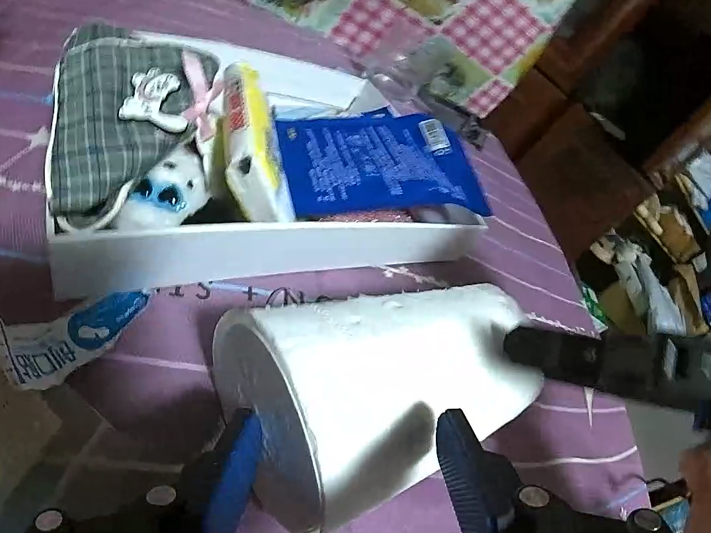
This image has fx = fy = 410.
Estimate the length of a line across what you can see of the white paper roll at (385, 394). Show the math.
Physical size ~ 7.0 cm
Edge pixels: (350, 299), (418, 480)
Size in pixels = sqrt((418 - 350)**2 + (480 - 299)**2) = 193 px
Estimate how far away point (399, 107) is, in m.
0.459
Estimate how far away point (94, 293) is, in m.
0.148
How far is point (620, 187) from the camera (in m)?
0.736
